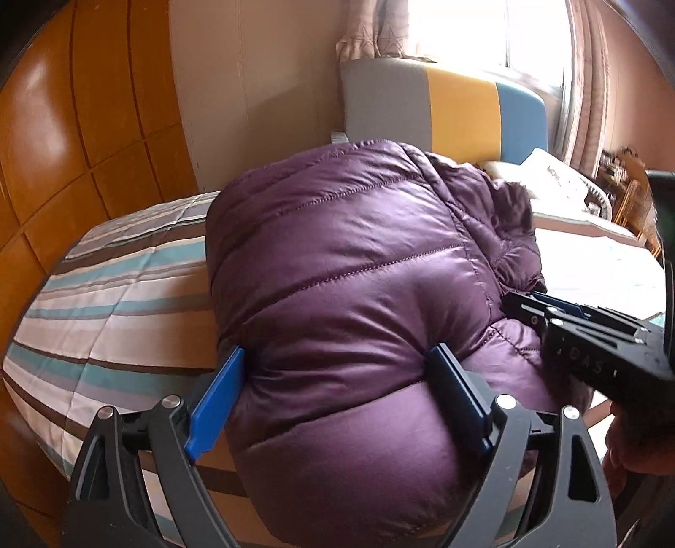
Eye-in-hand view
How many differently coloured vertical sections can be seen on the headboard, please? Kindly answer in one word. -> Three
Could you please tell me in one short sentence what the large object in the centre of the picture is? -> It is a purple quilted puffer jacket, bundled up.
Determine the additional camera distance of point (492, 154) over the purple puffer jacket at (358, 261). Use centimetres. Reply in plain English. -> Taking the purple puffer jacket at (358, 261) as the reference, point (492, 154) is farther away by 81.7 centimetres.
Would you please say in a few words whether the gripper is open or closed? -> Open, with its fingers apart
